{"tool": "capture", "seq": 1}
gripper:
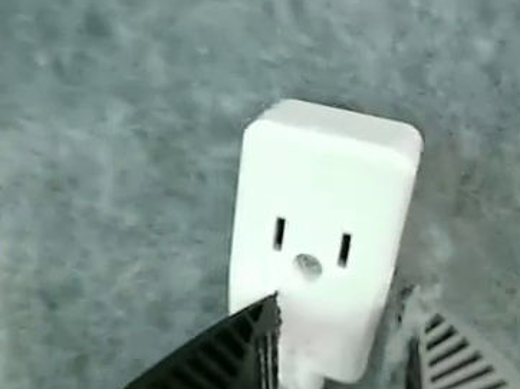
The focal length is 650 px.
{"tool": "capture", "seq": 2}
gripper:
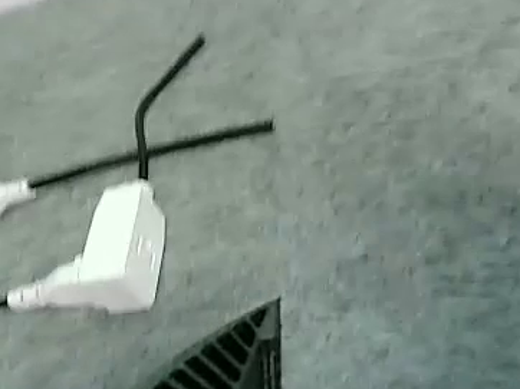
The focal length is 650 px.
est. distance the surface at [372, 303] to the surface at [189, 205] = 10.5cm
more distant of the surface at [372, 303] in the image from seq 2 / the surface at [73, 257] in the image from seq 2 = The surface at [73, 257] in the image from seq 2
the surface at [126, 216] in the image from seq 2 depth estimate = 26.6cm
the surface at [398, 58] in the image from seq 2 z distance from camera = 29.6cm
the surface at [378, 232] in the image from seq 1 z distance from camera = 11.2cm
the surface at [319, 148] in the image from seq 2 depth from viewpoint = 28.0cm
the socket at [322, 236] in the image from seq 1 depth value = 11.6cm
